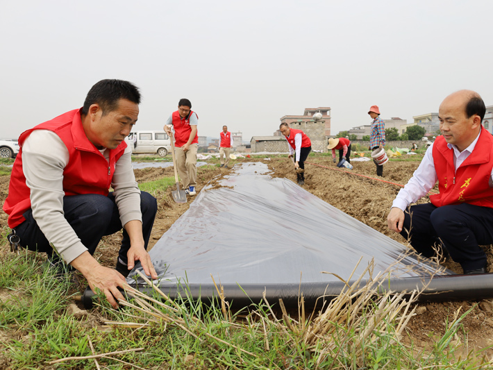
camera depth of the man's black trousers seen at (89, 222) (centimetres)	161.2
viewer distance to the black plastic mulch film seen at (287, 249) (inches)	70.0
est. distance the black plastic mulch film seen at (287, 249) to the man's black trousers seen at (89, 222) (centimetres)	87.4
